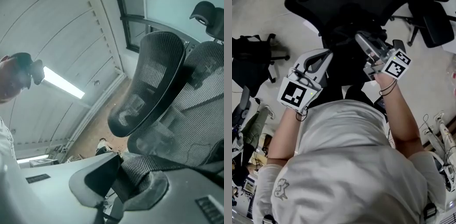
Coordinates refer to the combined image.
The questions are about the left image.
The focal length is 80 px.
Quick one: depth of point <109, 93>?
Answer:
293.2 centimeters.
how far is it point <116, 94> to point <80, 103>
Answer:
141.6 centimeters.
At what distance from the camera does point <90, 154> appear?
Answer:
296.7 centimeters.
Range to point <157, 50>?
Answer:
14.0 centimeters.
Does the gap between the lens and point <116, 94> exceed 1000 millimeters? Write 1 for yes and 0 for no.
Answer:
1
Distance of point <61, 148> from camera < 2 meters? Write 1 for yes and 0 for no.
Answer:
0
